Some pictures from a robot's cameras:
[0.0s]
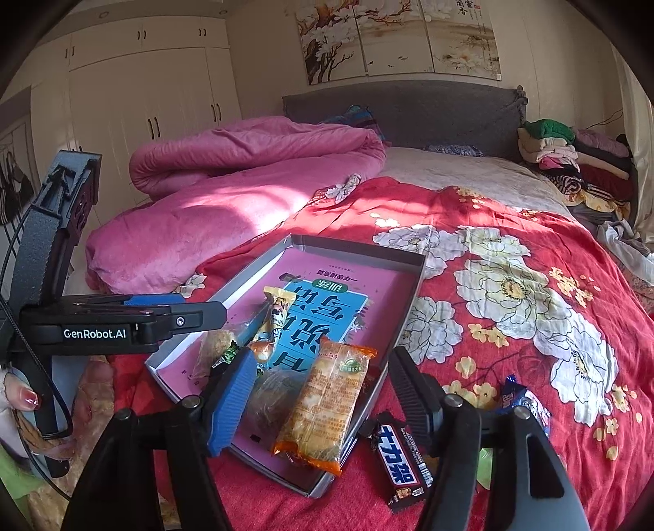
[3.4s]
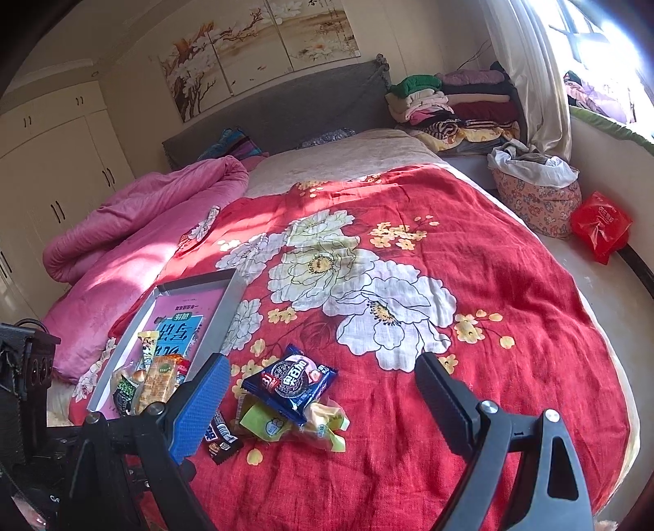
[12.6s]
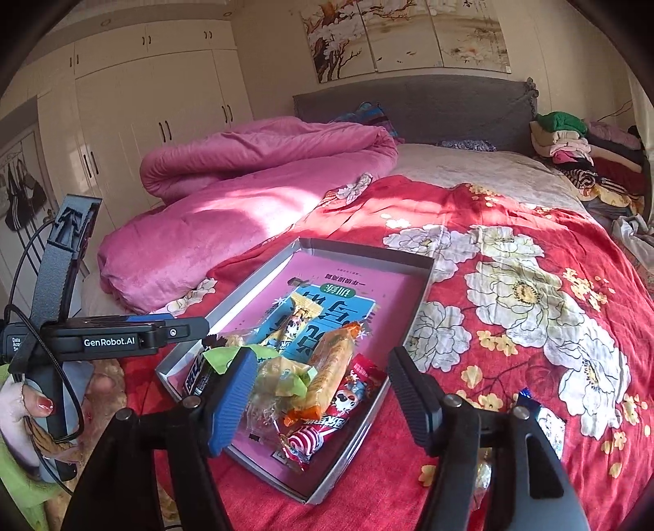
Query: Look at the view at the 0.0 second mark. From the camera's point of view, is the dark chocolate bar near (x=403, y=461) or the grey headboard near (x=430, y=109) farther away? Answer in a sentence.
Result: As for the grey headboard near (x=430, y=109) and the dark chocolate bar near (x=403, y=461), the farther away is the grey headboard.
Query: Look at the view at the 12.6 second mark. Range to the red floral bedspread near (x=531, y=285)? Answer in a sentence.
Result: The red floral bedspread near (x=531, y=285) appears at a camera distance of 24.8 cm.
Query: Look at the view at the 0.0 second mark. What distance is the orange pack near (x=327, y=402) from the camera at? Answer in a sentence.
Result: The camera sees the orange pack near (x=327, y=402) at a depth of 15.5 cm.
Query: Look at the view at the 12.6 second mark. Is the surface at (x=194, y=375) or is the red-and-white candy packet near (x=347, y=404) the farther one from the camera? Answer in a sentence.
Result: Between the surface at (x=194, y=375) and the red-and-white candy packet near (x=347, y=404), the object deeper in the scene is the surface at (x=194, y=375).
